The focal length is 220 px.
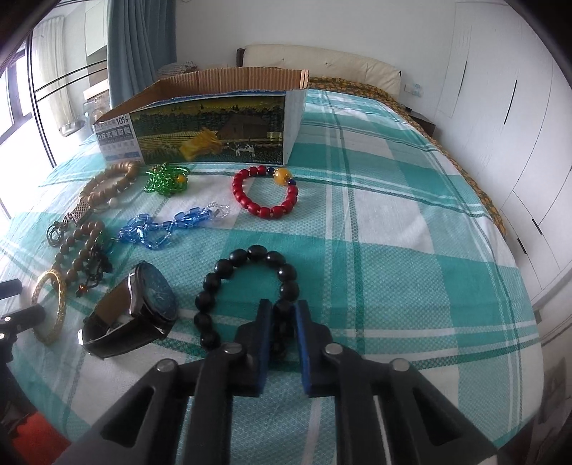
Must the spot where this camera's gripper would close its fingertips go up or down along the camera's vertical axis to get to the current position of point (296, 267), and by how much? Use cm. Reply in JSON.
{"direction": "up", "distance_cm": 2.3}

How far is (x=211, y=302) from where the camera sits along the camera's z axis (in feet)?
0.410

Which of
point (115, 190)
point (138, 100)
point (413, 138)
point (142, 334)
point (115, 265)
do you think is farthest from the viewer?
point (413, 138)

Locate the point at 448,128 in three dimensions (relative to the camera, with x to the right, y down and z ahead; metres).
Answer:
(1.886, -1.346, 1.678)

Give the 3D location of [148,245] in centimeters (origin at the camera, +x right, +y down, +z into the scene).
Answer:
(-10.6, -0.2, 15.2)

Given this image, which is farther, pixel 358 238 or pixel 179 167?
pixel 179 167

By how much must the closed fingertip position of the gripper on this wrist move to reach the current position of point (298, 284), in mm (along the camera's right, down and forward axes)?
(10, -13, 10)

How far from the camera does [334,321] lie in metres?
0.124

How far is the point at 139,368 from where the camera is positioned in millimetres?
95

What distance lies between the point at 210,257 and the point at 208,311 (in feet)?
0.137

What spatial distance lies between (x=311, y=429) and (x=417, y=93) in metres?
2.974

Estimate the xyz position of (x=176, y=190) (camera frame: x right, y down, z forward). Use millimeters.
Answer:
(-104, -57, 194)

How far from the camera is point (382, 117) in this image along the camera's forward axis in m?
0.416

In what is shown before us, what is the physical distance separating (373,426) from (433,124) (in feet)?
8.972

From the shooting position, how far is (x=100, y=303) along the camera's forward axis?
3.96 inches

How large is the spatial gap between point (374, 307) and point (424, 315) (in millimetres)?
41

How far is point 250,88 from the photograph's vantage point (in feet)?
1.021

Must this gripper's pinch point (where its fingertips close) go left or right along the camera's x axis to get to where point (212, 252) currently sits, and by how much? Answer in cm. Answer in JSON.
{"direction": "left", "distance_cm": 5.1}

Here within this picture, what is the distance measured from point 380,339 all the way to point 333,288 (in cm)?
4.5

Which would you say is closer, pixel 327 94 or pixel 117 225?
pixel 117 225

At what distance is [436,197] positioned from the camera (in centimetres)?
21.6

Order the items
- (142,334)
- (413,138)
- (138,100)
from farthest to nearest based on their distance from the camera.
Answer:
(413,138), (138,100), (142,334)

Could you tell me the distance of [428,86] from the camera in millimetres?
1611

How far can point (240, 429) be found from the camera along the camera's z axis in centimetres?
8.2

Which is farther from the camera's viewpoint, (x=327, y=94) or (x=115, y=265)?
(x=327, y=94)

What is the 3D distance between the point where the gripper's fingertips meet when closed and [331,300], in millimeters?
30

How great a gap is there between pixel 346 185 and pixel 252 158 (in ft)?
0.344
